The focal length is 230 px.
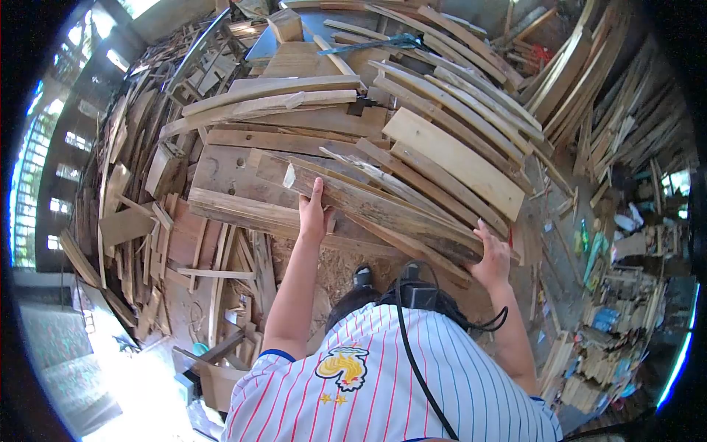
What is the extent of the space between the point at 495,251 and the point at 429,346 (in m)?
0.286

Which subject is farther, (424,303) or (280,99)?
(280,99)

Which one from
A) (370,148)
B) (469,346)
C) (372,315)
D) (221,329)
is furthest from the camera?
(221,329)

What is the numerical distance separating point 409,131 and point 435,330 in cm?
49.3

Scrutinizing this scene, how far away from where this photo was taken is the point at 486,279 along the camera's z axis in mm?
455

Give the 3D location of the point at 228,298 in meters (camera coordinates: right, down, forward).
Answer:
(-0.939, 0.527, 1.362)

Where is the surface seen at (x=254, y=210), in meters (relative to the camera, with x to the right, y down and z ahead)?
(-0.291, -0.039, 0.582)

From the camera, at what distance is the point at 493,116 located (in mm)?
585

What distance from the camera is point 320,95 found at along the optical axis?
0.575 meters

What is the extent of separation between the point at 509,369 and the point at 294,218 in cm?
63.3

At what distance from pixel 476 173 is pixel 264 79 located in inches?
30.08

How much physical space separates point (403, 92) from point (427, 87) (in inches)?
4.11

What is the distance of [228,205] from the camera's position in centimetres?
57.5

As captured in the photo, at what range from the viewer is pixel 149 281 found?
134.4cm

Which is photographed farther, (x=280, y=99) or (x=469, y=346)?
(x=280, y=99)

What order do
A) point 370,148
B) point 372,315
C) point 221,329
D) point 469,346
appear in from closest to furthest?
point 469,346
point 372,315
point 370,148
point 221,329

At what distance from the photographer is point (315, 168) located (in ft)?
1.676

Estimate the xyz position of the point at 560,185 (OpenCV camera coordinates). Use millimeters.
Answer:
(1971, -382, 1551)

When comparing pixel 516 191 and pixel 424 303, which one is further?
pixel 516 191

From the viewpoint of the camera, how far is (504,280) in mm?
441

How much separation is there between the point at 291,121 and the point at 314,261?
1.382ft

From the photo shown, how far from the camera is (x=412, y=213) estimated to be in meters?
0.488

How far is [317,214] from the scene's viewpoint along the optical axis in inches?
18.50
